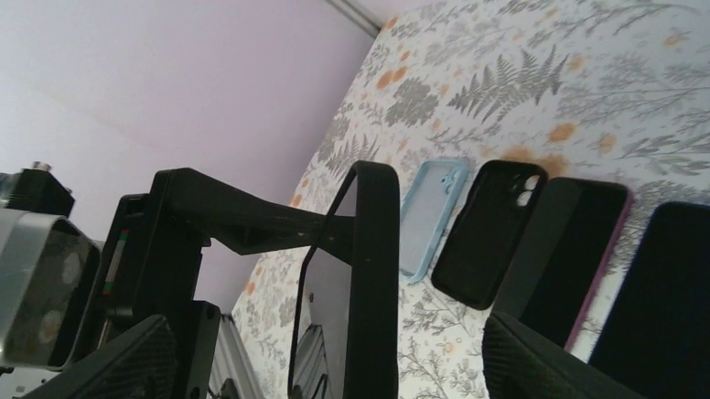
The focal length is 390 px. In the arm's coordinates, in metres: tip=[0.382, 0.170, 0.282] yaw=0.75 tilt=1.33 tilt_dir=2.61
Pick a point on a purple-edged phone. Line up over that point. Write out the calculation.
Purple-edged phone: at (554, 273)
Where the gripper would land: (346, 343)
Offset right in the picture ≈ -0.025 m, after correcting for the viewing angle (in raw pixels, the point is right of the landing spot)
Offset up in the picture ≈ 0.138 m
Picture right, in the arm's axes = (cos(yaw), sin(yaw)) = (cos(0.75), sin(0.75)) = (0.732, 0.682)
Picture up, in the arm's axes = (-sin(yaw), cos(yaw)) = (-0.682, 0.732)
Move = offset right × picture right + offset up × picture up = -0.025 × (0.732, 0.682) + 0.138 × (-0.682, 0.732) = (-0.112, 0.084) m
New position = tip + move = (0.382, 0.170) + (-0.112, 0.084) = (0.270, 0.254) m
Length of the move = √((-0.112)² + 0.084²) = 0.140 m
Already lined up (within 0.02 m)? 0.140 ≥ 0.02, so no
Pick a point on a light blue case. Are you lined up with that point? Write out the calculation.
Light blue case: at (442, 176)
Where the gripper would land: (346, 343)
Offset right in the picture ≈ -0.100 m, after correcting for the viewing angle (in raw pixels, the point is right of the landing spot)
Offset up in the picture ≈ 0.313 m
Picture right, in the arm's axes = (cos(yaw), sin(yaw)) = (cos(0.75), sin(0.75)) = (0.732, 0.682)
Picture up, in the arm's axes = (-sin(yaw), cos(yaw)) = (-0.682, 0.732)
Move = offset right × picture right + offset up × picture up = -0.100 × (0.732, 0.682) + 0.313 × (-0.682, 0.732) = (-0.287, 0.161) m
New position = tip + move = (0.382, 0.170) + (-0.287, 0.161) = (0.095, 0.331) m
Length of the move = √((-0.287)² + 0.161²) = 0.329 m
Lined up (within 0.02 m)? 0.329 ≥ 0.02, so no
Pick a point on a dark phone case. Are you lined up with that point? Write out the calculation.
Dark phone case: at (477, 253)
Where the gripper would land: (346, 343)
Offset right in the picture ≈ -0.086 m, after correcting for the viewing angle (in raw pixels, the point is right of the landing spot)
Offset up in the picture ≈ 0.191 m
Picture right, in the arm's axes = (cos(yaw), sin(yaw)) = (cos(0.75), sin(0.75)) = (0.732, 0.682)
Picture up, in the arm's axes = (-sin(yaw), cos(yaw)) = (-0.682, 0.732)
Move = offset right × picture right + offset up × picture up = -0.086 × (0.732, 0.682) + 0.191 × (-0.682, 0.732) = (-0.193, 0.081) m
New position = tip + move = (0.382, 0.170) + (-0.193, 0.081) = (0.189, 0.251) m
Length of the move = √((-0.193)² + 0.081²) = 0.209 m
Lined up (within 0.02 m)? 0.209 ≥ 0.02, so no
